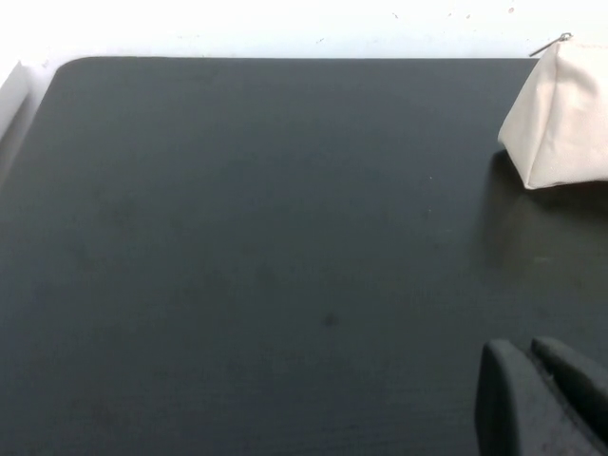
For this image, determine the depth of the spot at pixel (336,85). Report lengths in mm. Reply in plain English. From the viewpoint of this photo, the spot at pixel (336,85) is 535 mm away.
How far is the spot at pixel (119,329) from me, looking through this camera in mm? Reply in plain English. The scene depth at the spot at pixel (119,329) is 310 mm.
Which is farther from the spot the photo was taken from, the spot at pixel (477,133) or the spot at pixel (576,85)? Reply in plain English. Between the spot at pixel (576,85) and the spot at pixel (477,133), the one that lies farther from the camera is the spot at pixel (477,133).
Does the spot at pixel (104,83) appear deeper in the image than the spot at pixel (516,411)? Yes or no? yes
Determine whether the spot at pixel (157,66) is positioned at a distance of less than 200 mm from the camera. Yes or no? no
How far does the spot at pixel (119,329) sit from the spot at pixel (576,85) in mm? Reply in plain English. The distance from the spot at pixel (576,85) to the spot at pixel (119,329) is 318 mm.
